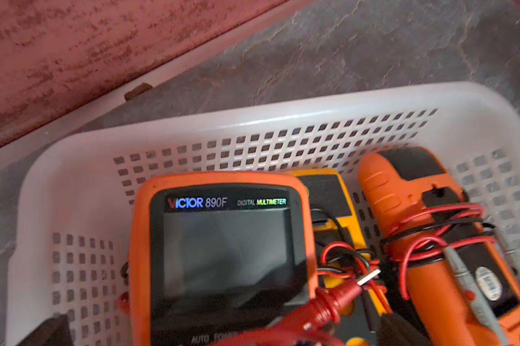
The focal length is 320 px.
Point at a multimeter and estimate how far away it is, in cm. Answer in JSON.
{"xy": [222, 245], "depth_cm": 13.5}
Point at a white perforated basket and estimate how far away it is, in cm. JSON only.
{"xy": [84, 179], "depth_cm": 20.1}
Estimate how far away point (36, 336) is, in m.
0.083
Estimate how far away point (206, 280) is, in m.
0.130
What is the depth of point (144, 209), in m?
0.133
